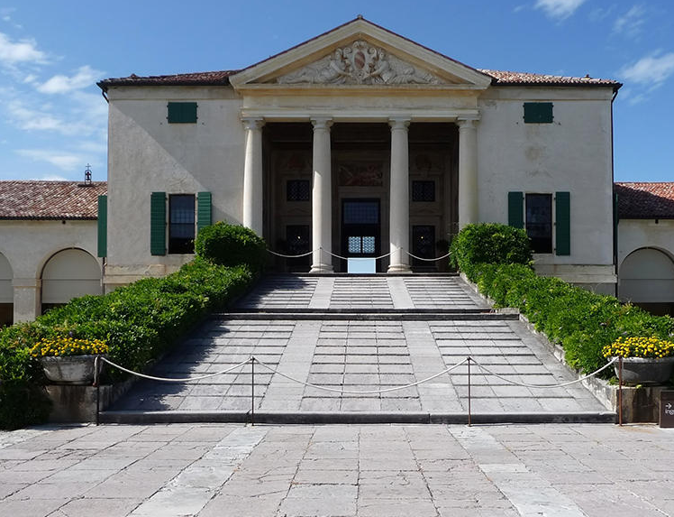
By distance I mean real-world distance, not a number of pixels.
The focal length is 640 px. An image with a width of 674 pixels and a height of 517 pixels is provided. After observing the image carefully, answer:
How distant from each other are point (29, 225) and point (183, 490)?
22.9 m

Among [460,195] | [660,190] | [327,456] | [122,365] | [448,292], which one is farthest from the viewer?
[660,190]

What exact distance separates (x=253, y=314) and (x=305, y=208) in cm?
1219

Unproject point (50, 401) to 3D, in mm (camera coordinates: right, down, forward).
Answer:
(-4296, 2154, 9807)

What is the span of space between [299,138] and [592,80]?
459 inches

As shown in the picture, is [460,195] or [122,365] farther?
[460,195]

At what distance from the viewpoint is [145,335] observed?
1158cm

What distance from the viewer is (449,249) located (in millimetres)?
25254

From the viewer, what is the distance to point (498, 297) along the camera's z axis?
16.8 m

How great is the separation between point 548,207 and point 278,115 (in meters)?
10.3

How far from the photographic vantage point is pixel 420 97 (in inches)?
910

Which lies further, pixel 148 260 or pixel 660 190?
pixel 660 190

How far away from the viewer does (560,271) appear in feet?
74.8

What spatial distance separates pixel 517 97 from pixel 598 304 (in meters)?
12.1

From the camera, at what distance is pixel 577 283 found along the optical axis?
22.7 meters

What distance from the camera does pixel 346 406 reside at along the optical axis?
10169 mm

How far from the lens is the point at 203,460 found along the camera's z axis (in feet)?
23.1

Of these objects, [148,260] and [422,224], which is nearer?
[148,260]

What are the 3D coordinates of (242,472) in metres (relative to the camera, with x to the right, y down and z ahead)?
(-0.94, 2.14, 6.47)

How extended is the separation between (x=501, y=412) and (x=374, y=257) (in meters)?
18.6

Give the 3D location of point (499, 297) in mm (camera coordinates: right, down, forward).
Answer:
(4278, 1018, 16768)

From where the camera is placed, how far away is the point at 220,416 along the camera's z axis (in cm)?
979

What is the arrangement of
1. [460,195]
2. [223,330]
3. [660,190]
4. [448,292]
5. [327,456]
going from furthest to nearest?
[660,190], [460,195], [448,292], [223,330], [327,456]
